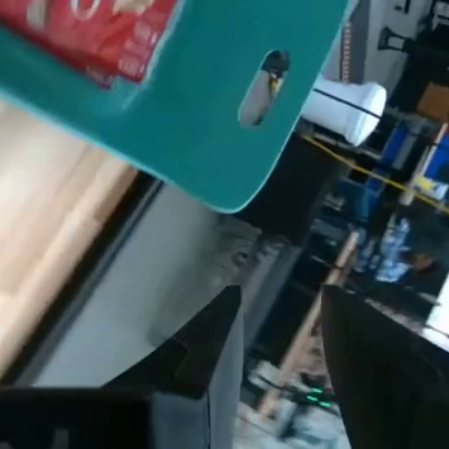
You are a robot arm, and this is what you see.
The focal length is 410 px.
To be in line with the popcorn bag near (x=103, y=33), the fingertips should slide 0.092 m to the left.
